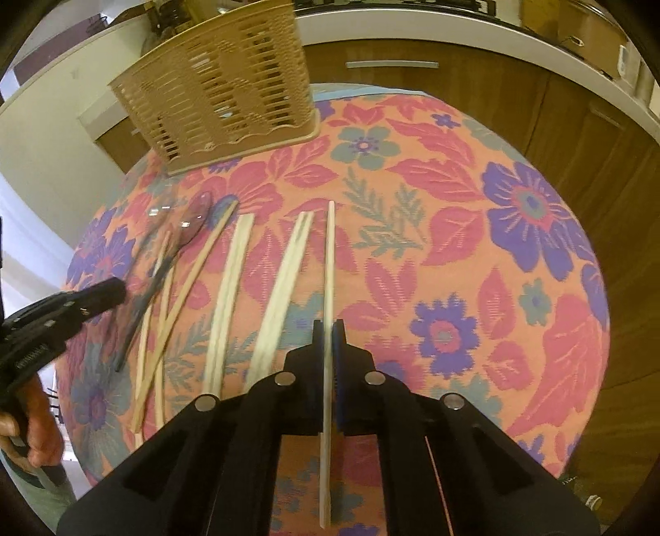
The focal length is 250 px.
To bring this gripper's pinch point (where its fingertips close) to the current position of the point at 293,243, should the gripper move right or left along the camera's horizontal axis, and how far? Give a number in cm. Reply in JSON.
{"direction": "left", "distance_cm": 2.4}

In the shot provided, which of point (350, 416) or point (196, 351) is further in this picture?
point (196, 351)

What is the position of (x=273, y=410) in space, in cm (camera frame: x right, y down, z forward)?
(-1.6, 4.1, 6.4)

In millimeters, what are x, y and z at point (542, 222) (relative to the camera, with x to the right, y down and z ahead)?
(168, -36, 144)

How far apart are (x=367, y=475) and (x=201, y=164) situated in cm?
30.4

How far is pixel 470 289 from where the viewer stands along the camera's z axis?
135 mm

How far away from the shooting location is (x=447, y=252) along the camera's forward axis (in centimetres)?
14.8

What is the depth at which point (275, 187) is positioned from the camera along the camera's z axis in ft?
0.650

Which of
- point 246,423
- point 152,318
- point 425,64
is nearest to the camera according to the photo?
point 246,423

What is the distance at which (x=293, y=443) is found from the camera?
112 millimetres

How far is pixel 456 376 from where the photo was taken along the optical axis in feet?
0.376

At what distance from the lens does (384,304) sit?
0.461 feet

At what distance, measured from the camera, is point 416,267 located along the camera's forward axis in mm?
147

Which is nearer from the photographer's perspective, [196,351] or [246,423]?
[246,423]

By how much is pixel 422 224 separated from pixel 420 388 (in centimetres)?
10.4

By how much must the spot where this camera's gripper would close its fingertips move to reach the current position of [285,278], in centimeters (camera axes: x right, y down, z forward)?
(-2.7, -3.1, 2.5)

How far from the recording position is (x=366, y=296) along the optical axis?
0.473 feet

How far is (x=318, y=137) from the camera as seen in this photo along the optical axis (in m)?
0.223

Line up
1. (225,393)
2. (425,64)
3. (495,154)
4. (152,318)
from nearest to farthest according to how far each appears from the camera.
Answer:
1. (225,393)
2. (152,318)
3. (495,154)
4. (425,64)

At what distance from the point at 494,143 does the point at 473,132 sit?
0.95 inches

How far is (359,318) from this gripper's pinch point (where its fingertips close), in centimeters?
2.1

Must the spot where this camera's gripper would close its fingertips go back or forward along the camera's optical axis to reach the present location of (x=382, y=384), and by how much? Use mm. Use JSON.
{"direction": "back", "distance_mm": 54}

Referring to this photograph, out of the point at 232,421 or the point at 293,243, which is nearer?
the point at 232,421

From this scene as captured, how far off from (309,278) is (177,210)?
159 mm

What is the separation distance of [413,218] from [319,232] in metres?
0.065

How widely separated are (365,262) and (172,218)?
18.6 centimetres

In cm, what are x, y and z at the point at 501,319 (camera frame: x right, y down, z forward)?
(10.2, 3.0, 12.2)
